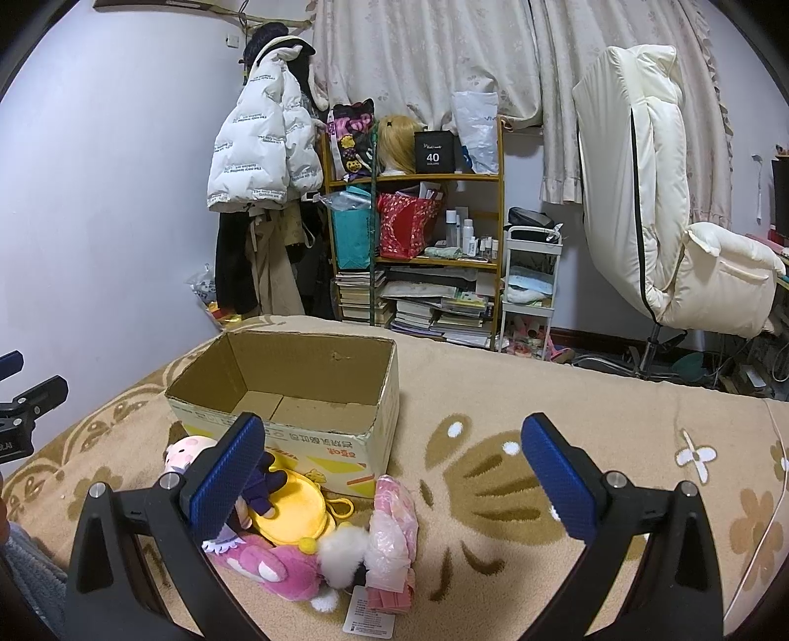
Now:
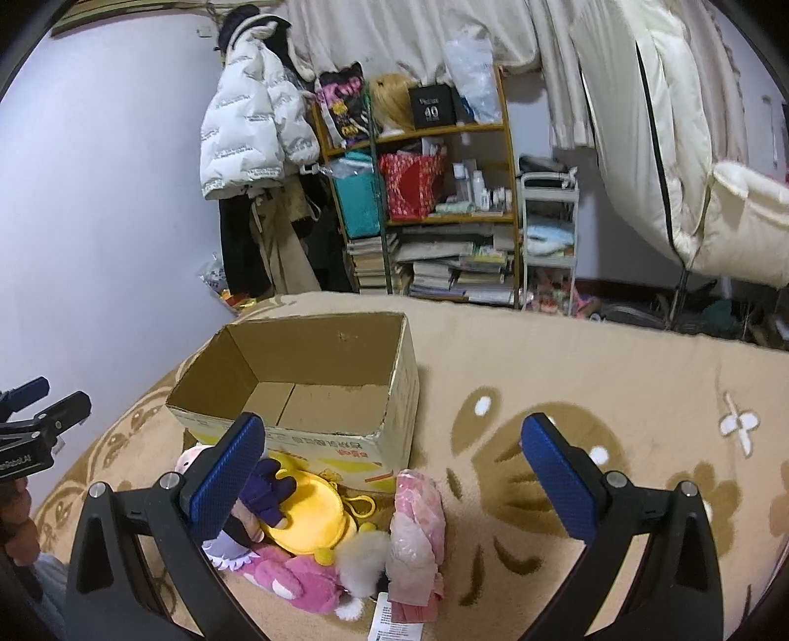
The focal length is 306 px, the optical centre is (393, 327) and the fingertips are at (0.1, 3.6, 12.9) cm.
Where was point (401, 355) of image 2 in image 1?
[389, 375]
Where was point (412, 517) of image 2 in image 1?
[390, 515]
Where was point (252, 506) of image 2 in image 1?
[245, 493]
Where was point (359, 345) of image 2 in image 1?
[350, 365]
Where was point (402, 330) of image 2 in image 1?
[392, 354]
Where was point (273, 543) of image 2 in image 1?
[258, 533]
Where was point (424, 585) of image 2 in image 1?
[400, 575]
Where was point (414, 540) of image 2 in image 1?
[392, 533]
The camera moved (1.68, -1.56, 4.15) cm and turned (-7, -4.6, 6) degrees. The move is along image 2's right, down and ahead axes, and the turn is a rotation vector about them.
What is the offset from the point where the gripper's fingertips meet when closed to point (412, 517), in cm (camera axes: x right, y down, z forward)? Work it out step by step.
Match in image 1: (390, 515)
Lens distortion: significant, but it mostly cancels in the depth
With the camera's turn undone = (390, 515) rotated by (7, 4.6, -6) degrees = (431, 466)
Shift in y = 466 - 517 = -51 px
Pixels from centre = 466 - 327 = 139 px
Depth = (focal length · move down - pixels from centre · move ahead) / shift = (306 · (-1.56) - 139 · 4.15) / (-51) = (-477.36 - 576.85) / (-51) = -1054.21 / (-51) = 20.7 cm
Right of the camera ≈ 1.5 cm
Down from the camera ≈ 15.0 cm
Offset = (right, down, depth) - fingertips = (1.5, 15.0, 20.7) - (0.1, 3.6, 12.9) = (1.4, 11.4, 7.8) cm
If I closed now, would that point be between the fingertips? no
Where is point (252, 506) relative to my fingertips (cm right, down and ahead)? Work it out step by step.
Match in image 1: (245, 493)
Lens distortion: significant, but it mostly cancels in the depth
With the camera's turn undone = (245, 493) rotated by (7, 4.6, -6) degrees = (296, 455)
Shift in y = 455 - 506 = -51 px
Pixels from centre = 455 - 327 = 128 px
Depth = (focal length · move down - pixels from centre · move ahead) / shift = (306 · (-1.56) - 128 · 4.15) / (-51) = (-477.36 - 531.2) / (-51) = -1008.56 / (-51) = 19.8 cm
Right of the camera ≈ -11.4 cm
Down from the camera ≈ 14.5 cm
Offset = (right, down, depth) - fingertips = (-11.4, 14.5, 19.8) - (0.1, 3.6, 12.9) = (-11.5, 10.9, 6.9) cm
If I closed now, would that point be between the fingertips? no
